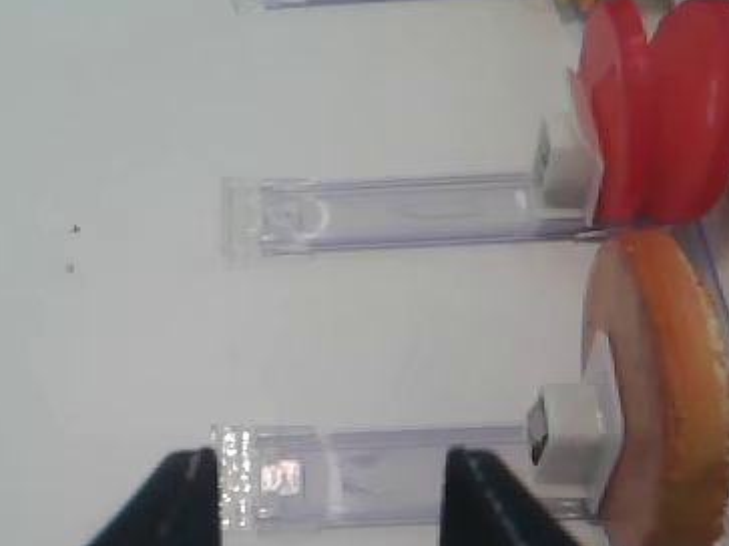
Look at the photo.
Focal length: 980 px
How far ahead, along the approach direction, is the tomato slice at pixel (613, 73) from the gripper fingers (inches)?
9.1 in
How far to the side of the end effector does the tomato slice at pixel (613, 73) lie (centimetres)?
right by 10.0 cm
